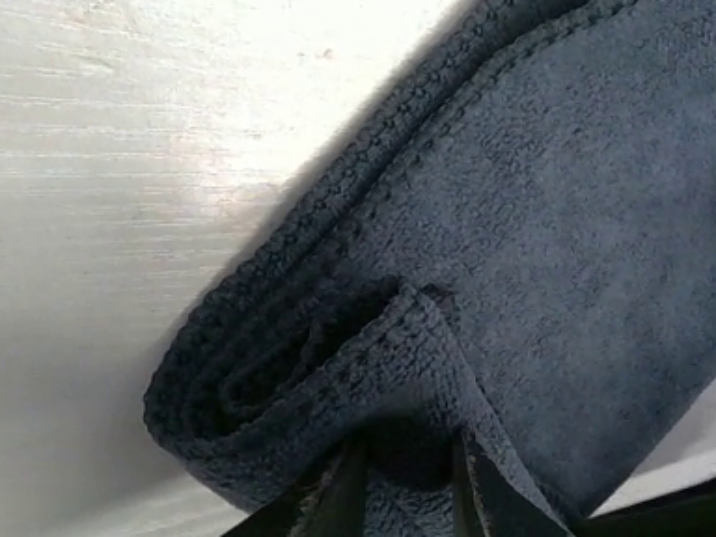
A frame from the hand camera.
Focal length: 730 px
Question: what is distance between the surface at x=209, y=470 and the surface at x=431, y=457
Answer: I get 0.045 metres.

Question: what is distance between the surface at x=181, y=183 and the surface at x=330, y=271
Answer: I get 0.031 metres.

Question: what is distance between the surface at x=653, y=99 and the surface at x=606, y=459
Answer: I get 0.106 metres.

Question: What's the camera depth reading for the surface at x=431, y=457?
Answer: 0.150 metres from the camera.

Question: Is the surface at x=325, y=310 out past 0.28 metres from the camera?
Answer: no

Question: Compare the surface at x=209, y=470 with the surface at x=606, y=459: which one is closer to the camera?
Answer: That would be the surface at x=209, y=470.

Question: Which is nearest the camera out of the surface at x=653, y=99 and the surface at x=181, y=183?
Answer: The surface at x=181, y=183 is nearer the lens.

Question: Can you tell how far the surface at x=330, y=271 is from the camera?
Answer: The surface at x=330, y=271 sits about 0.138 metres away.

